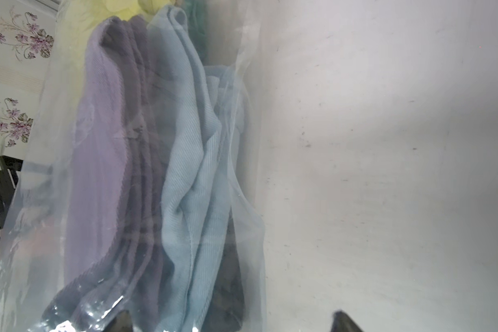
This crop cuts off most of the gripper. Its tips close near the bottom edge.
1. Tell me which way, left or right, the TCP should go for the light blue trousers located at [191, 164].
Left, as far as I can tell.
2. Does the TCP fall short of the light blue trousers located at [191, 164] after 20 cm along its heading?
no
